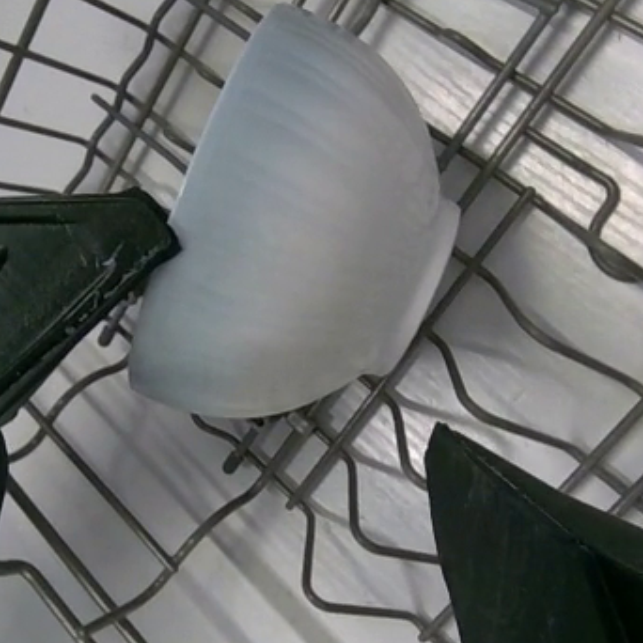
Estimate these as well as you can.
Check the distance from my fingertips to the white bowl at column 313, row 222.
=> roughly 5.4 cm
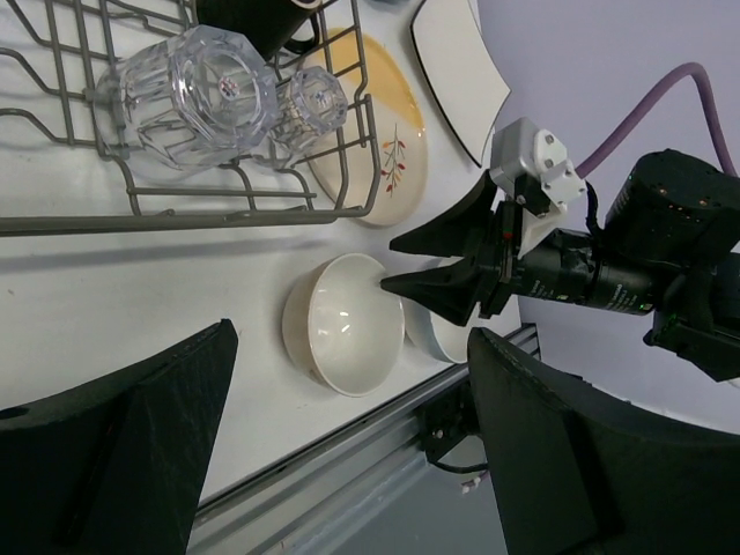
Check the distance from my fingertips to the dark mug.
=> roughly 27.5 cm
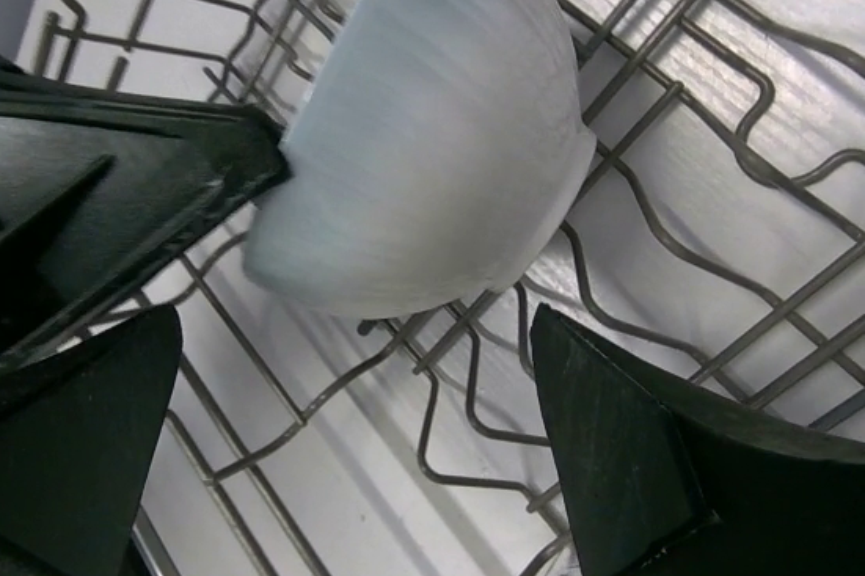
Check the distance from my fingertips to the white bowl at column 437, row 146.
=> roughly 4.9 cm
